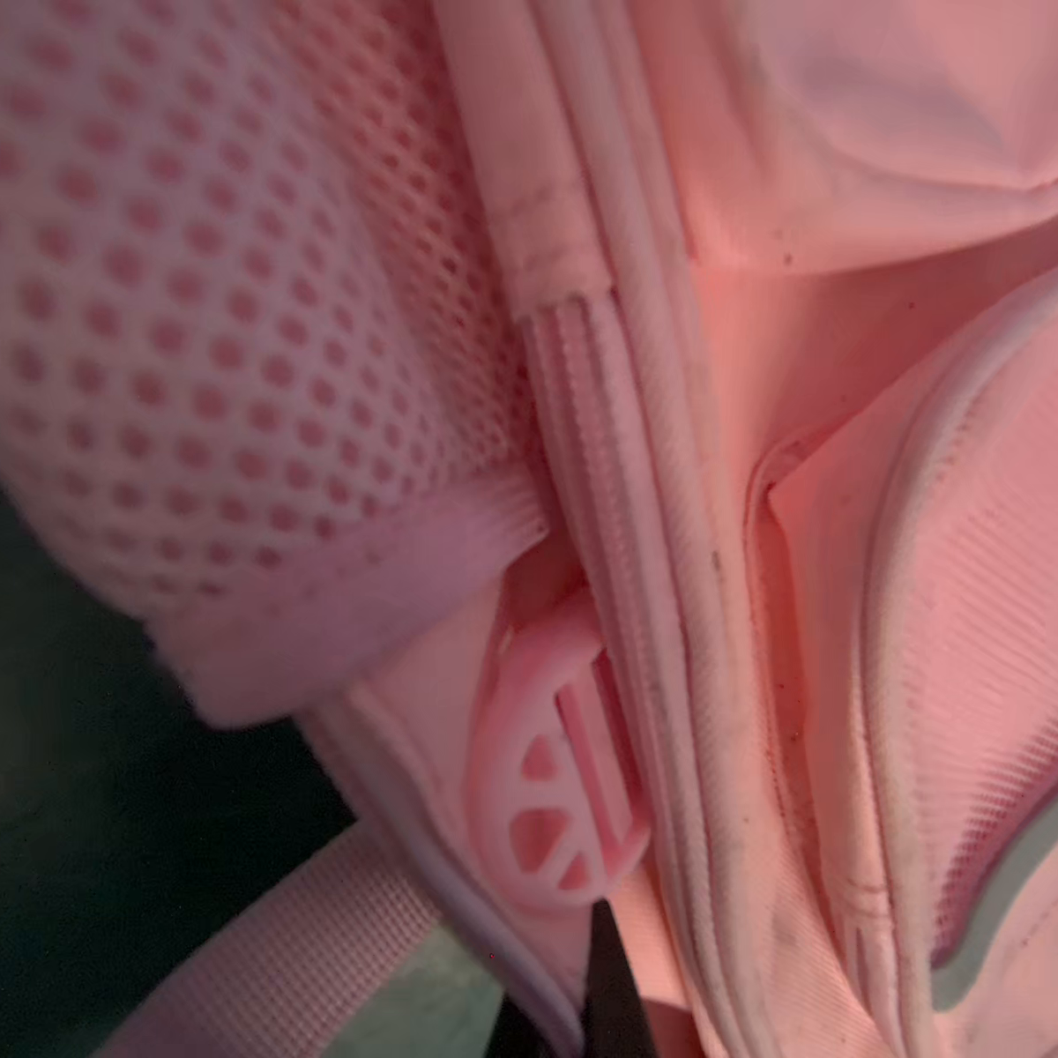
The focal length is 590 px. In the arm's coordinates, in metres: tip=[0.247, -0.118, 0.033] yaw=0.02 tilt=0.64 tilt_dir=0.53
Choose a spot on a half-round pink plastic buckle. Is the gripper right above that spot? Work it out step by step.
Half-round pink plastic buckle: at (558, 787)
Going straight down, the gripper lands at: (571, 879)
Offset right in the picture ≈ -0.007 m
Offset up in the picture ≈ 0.019 m
Picture right, in the arm's axes = (cos(yaw), sin(yaw)) = (cos(0.02), sin(0.02)) = (1.000, 0.020)
Picture up, in the arm's axes = (-sin(yaw), cos(yaw)) = (-0.020, 1.000)
Move = offset right × picture right + offset up × picture up = -0.007 × (1.000, 0.020) + 0.019 × (-0.020, 1.000) = (-0.007, 0.019) m
New position = tip + move = (0.247, -0.118) + (-0.007, 0.019) = (0.240, -0.099) m
Distance to move = √((-0.007)² + 0.019²) = 0.02025 m
Lined up (within 0.02 m)? 0.02025 ≥ 0.02, so no
